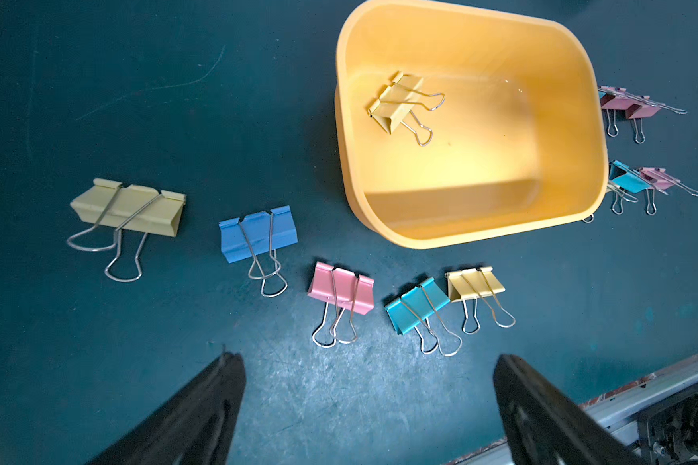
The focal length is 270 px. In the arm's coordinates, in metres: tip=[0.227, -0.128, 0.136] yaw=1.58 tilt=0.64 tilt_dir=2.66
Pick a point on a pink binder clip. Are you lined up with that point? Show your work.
Pink binder clip: pixel (343, 290)
Going straight down, the gripper lands at: (317, 301)
Error right in the picture: about 0.018 m
Error up in the picture: about 0.009 m
Picture right, in the arm's axes = (cos(yaw), sin(yaw)) = (cos(1.58), sin(1.58)) = (-0.009, 1.000)
Picture up, in the arm's axes = (-sin(yaw), cos(yaw)) = (-1.000, -0.009)
Move = error right * picture right + error up * picture up = 0.018 * (-0.009, 1.000) + 0.009 * (-1.000, -0.009) = (-0.009, 0.018) m
Goal = tip + move = (0.227, -0.128) + (-0.009, 0.018) = (0.218, -0.110) m
Length of the move = sqrt((-0.009)^2 + 0.018^2) = 0.02012 m
Lined up (within 0.02 m)? 0.02012 >= 0.02, so no
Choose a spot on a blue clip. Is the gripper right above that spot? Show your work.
Blue clip: pixel (255, 223)
Going straight down, the gripper lands at: (317, 301)
Error right in the picture: about -0.047 m
Error up in the picture: about 0.056 m
Picture right, in the arm's axes = (cos(yaw), sin(yaw)) = (cos(1.58), sin(1.58)) = (-0.009, 1.000)
Picture up, in the arm's axes = (-sin(yaw), cos(yaw)) = (-1.000, -0.009)
Move = error right * picture right + error up * picture up = -0.047 * (-0.009, 1.000) + 0.056 * (-1.000, -0.009) = (-0.056, -0.048) m
Goal = tip + move = (0.227, -0.128) + (-0.056, -0.048) = (0.171, -0.176) m
Length of the move = sqrt((-0.056)^2 + (-0.048)^2) = 0.074 m
Lined up (within 0.02 m)? 0.074 >= 0.02, so no
